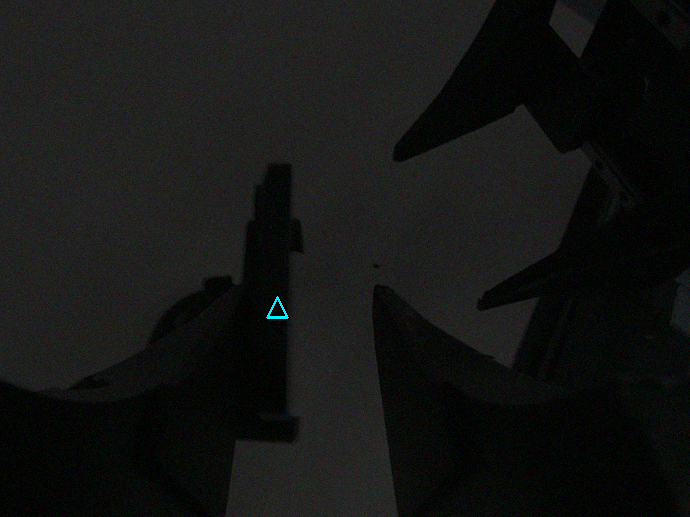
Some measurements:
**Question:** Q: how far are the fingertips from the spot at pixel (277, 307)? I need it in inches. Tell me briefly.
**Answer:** I estimate 0.8in.

